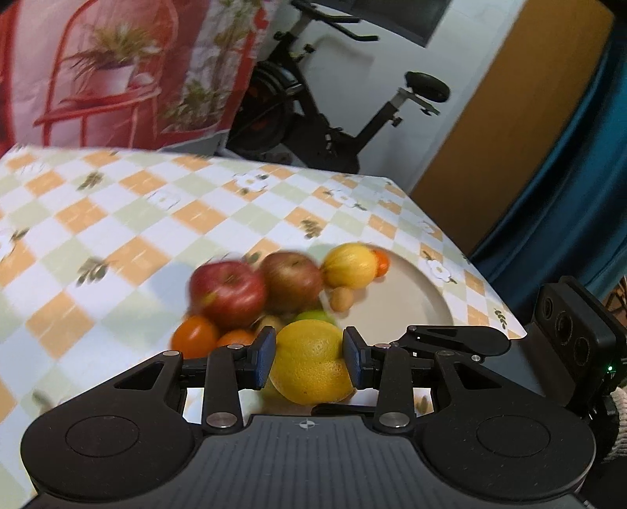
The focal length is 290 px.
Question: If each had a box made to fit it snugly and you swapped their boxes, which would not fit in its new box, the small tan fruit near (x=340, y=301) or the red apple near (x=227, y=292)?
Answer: the red apple

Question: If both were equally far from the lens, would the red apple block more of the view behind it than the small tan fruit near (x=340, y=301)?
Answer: yes

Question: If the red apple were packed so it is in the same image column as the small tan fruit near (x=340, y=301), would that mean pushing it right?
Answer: yes

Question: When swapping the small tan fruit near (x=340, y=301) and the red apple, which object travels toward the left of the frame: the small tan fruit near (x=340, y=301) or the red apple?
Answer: the small tan fruit

